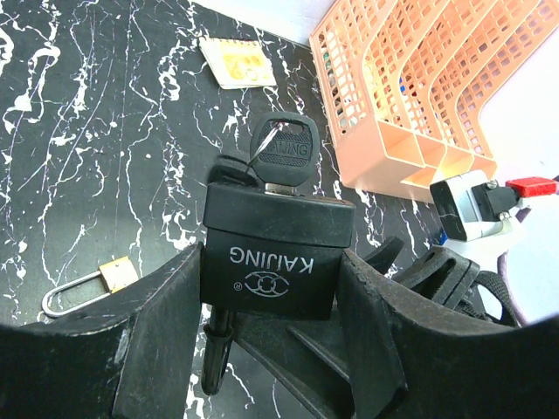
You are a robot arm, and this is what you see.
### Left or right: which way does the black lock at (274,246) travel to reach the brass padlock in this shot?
left

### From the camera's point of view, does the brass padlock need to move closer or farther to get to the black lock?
closer

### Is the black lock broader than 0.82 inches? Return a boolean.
True

